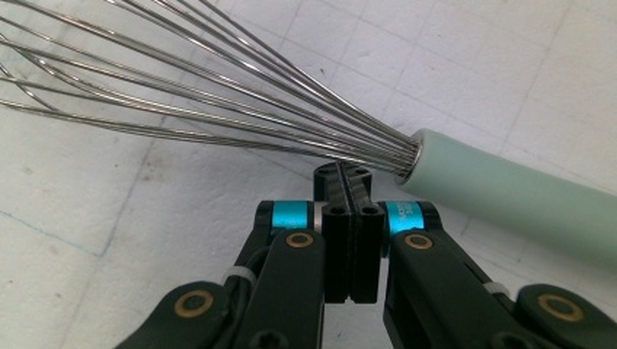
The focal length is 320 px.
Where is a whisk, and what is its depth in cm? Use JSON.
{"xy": [255, 105], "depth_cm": 12.3}
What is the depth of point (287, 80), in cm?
12.3
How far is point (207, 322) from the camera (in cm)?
5.0
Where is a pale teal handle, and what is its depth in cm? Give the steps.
Location: (549, 208)
Edges: (506, 227), (528, 168)
Apparent span = √((528 - 506)² + (227 - 168)²) = 63 px
Physical span ≈ 2.3 cm
Distance from the camera = focal length · physical span / apparent span = 320 · 2.3 / 63 = 11.7 cm
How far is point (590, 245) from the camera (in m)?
0.114
